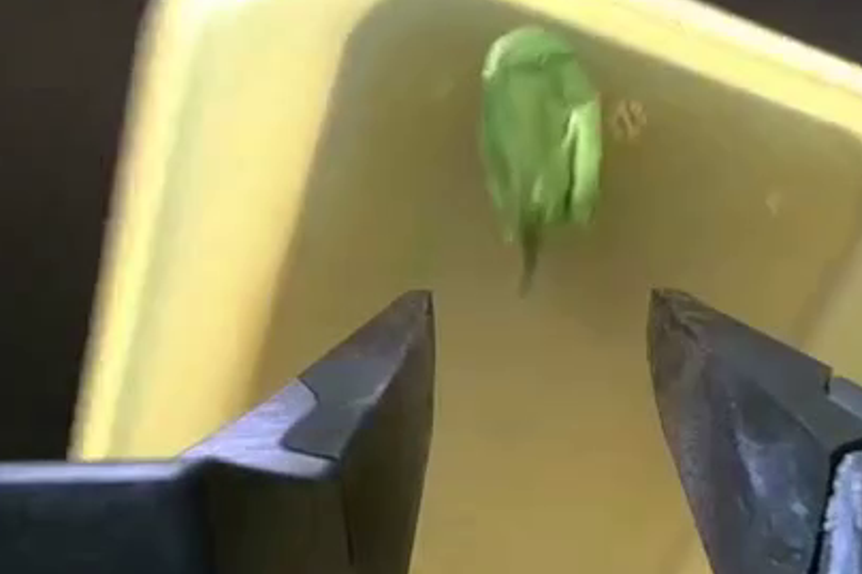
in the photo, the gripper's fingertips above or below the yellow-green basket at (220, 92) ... Below.
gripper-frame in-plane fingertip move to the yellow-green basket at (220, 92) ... Left 6 centimetres, up 3 centimetres.
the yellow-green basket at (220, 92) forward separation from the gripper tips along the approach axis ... 3 centimetres.
